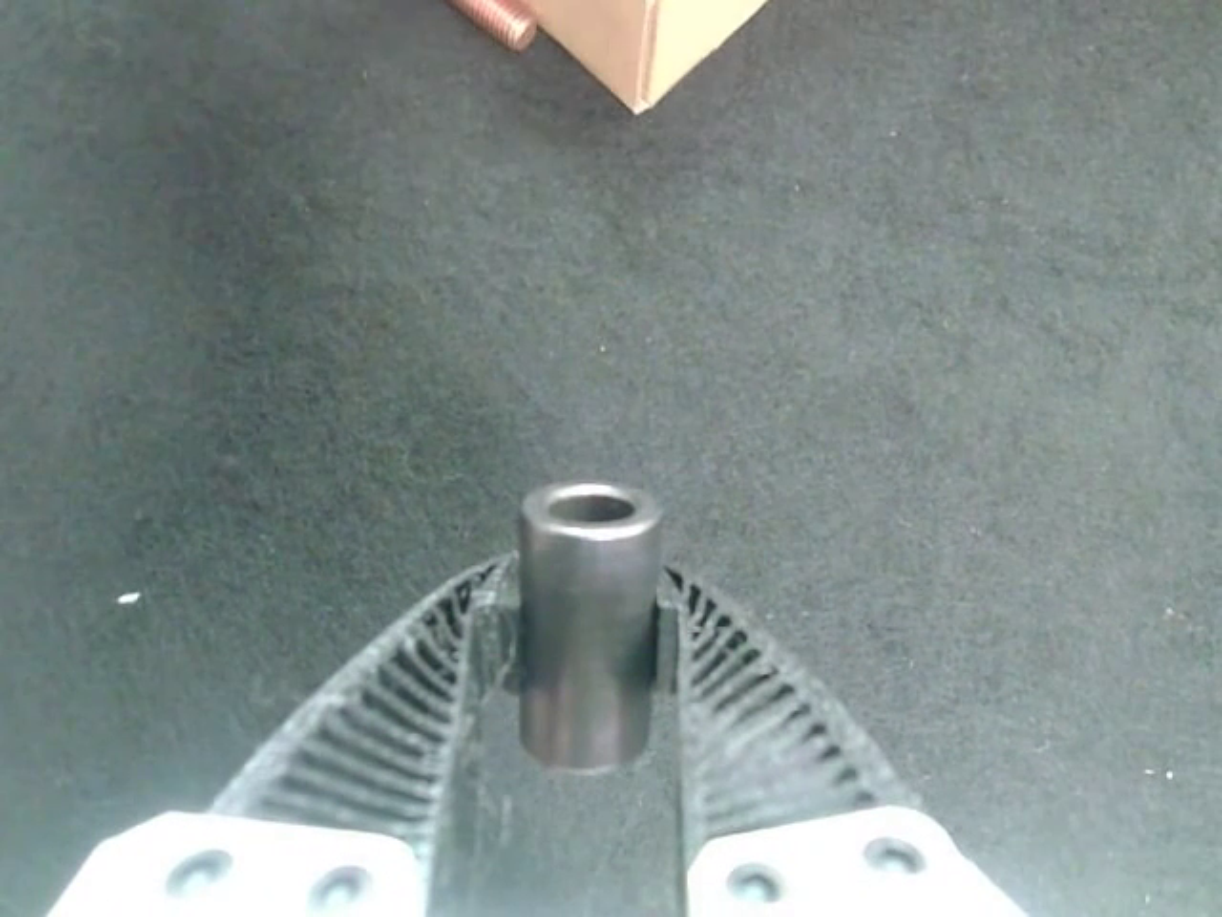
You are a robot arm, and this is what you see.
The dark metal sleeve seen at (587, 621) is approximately 0.018 metres in width.
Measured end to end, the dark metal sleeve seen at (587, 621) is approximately 0.040 metres.
